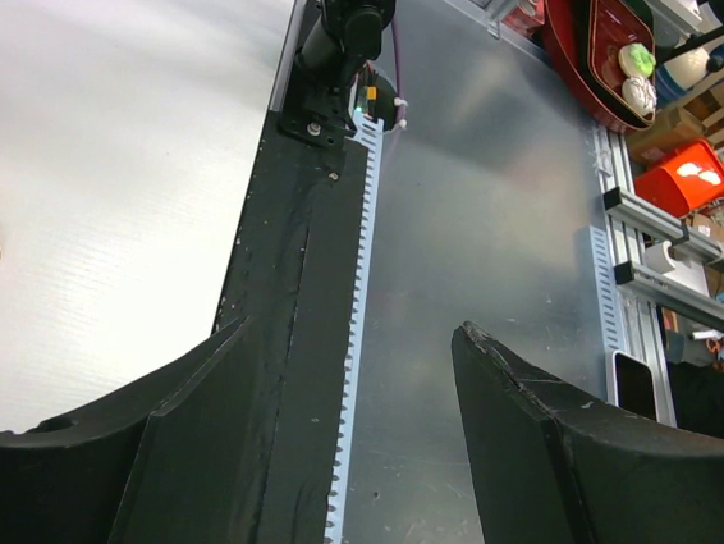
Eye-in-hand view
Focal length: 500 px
Measured from the camera, the spot at (82, 237) is 357 millimetres away.
Going straight from the spot at (146, 206) to the spot at (508, 384) covers 362 millimetres.
The spot at (78, 225) sits 359 millimetres from the camera.
Measured point to point, the spot at (457, 508) and the spot at (516, 411) are 388 millimetres apart.
